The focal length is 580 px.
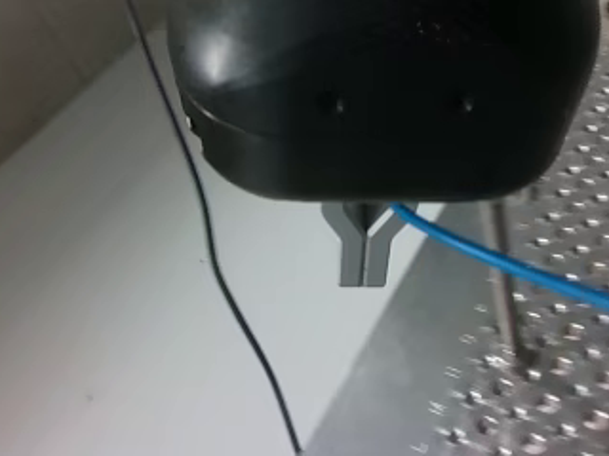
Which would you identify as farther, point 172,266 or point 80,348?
point 172,266

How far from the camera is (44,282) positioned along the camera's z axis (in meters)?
1.597

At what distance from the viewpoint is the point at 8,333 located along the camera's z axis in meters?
1.490

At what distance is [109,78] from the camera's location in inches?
95.93

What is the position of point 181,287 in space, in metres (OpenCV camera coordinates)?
(-0.296, 0.145, 1.398)

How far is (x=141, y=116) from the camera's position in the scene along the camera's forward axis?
209.5 cm

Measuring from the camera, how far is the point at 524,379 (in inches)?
10.22

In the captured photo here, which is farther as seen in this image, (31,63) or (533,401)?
(31,63)

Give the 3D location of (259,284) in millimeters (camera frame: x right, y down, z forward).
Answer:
(-100, 125, 1288)

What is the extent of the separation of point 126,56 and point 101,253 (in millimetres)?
1266

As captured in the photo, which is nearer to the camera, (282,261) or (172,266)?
(282,261)

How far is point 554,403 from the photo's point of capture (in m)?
0.249

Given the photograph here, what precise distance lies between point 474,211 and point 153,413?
98.5 centimetres

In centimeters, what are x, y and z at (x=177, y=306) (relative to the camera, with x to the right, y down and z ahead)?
(-29.6, 18.5, 135.5)

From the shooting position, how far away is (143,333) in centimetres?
133.1

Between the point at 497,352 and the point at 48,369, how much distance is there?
130.1 centimetres

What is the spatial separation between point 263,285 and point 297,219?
0.212 m

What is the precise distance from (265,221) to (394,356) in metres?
1.163

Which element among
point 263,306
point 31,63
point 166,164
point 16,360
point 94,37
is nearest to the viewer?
point 263,306

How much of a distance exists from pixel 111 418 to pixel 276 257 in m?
0.485

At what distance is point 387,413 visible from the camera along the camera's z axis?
0.269 metres

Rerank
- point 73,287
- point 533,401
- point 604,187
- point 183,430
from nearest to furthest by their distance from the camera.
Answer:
point 533,401 → point 604,187 → point 183,430 → point 73,287

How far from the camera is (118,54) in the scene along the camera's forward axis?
100.22 inches
